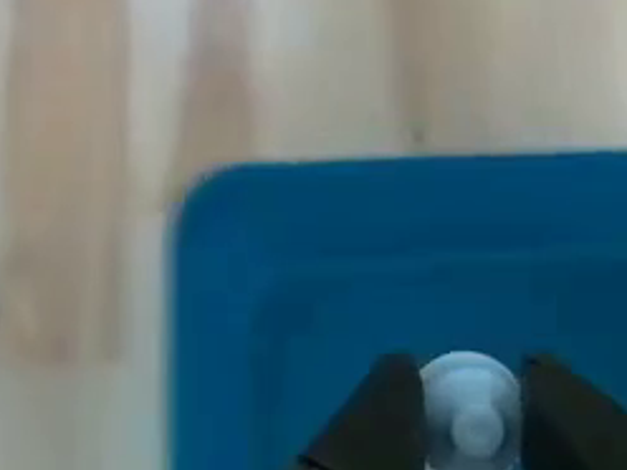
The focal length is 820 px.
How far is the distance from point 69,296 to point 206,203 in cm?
8.4

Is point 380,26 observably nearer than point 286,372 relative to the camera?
No

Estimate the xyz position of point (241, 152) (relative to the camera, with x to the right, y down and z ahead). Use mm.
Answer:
(-24, -28, 287)

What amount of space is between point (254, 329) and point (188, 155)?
0.066m

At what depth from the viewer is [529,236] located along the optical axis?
0.257 metres

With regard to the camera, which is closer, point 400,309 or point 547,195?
point 547,195

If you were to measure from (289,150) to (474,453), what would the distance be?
0.197m

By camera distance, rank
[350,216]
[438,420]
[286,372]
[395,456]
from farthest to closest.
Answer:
[286,372] > [350,216] > [438,420] > [395,456]

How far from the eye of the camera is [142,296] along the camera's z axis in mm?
275

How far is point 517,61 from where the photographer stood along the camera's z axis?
0.289m

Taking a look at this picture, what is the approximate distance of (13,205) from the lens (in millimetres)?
288

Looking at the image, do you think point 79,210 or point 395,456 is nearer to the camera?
point 395,456

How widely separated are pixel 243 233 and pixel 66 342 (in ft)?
0.246

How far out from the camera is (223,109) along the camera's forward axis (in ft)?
0.960

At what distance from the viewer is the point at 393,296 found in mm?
266

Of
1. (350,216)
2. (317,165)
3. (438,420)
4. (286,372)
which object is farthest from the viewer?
(286,372)

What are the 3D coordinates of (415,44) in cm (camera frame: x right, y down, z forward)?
(3.7, -6.8, 29.4)

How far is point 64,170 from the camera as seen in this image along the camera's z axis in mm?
291

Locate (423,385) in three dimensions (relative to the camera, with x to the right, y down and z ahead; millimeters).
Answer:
(14, 18, 100)

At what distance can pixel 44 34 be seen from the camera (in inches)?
12.10

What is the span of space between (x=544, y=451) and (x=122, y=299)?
0.691ft

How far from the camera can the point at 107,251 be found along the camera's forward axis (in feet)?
0.921

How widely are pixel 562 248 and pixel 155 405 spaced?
14.0 cm
